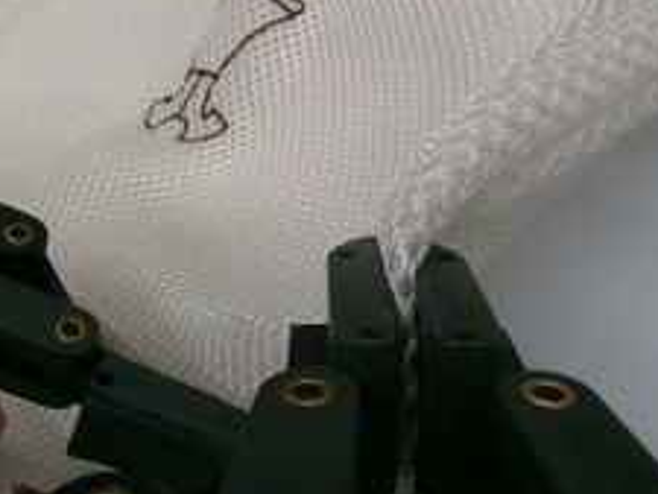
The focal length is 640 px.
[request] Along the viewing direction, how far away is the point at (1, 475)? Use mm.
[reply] 166 millimeters from the camera.
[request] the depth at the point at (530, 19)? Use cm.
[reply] Roughly 19.8 centimeters from the viewpoint.
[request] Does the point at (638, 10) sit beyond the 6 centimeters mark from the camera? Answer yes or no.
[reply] Yes
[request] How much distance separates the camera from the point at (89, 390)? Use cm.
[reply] That's 9.0 centimeters.
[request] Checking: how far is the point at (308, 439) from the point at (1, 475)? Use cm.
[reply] roughly 14.0 centimeters
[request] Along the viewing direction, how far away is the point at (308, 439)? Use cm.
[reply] About 6.3 centimeters from the camera.
